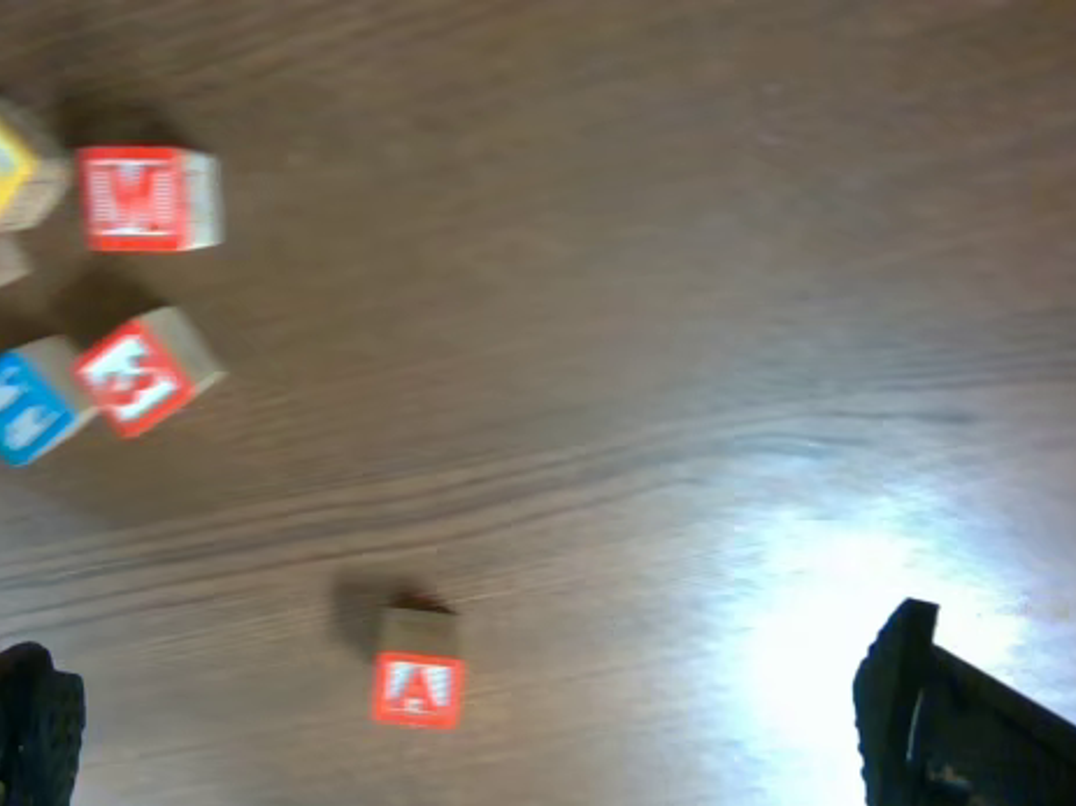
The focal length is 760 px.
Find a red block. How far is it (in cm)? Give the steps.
Location: (149, 186)
Edges: (84, 198), (219, 198)
Span in pixels = 219 - 84 = 135 px
Actual span ≈ 4.2 cm
Depth = focal length * actual span / span in pixels = 760 * 4.2 / 135 = 23.6 cm
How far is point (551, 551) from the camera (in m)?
0.289
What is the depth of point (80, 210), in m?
0.260
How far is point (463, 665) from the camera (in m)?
0.305
